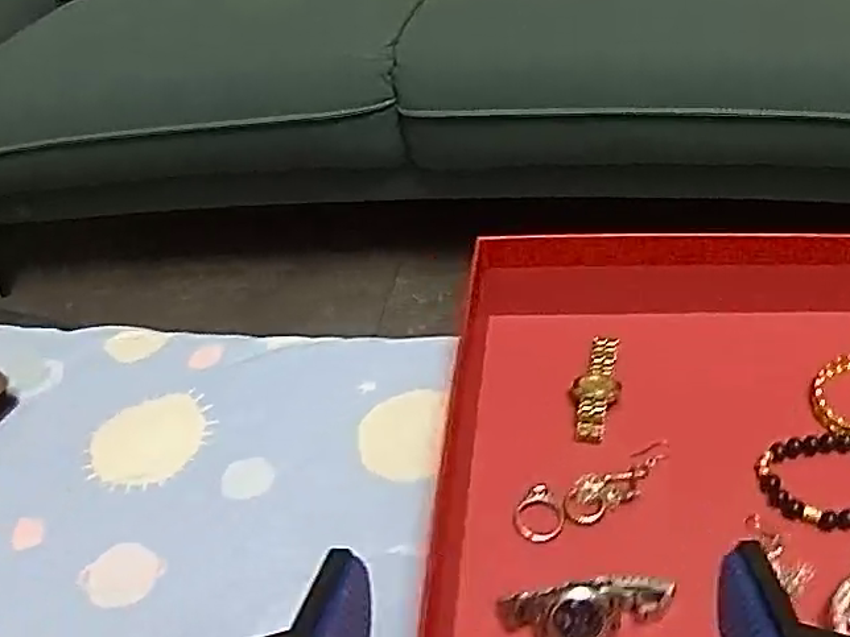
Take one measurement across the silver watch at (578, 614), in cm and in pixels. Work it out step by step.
Real size: about 5.9 cm
Edge pixels: (511, 628), (672, 596)
Size in the image = sqrt((672 - 511)^2 + (628 - 596)^2) = 164 px
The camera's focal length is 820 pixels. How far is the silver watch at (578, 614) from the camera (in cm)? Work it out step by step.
Depth = focal length * real size / size in the image = 820 * 5.9 / 164 = 29.5 cm
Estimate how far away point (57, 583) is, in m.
0.30
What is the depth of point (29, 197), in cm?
93.6
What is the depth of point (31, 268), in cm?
116.3
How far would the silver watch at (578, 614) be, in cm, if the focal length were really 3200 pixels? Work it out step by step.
Depth = focal length * real size / size in the image = 3200 * 5.9 / 164 = 115.1 cm
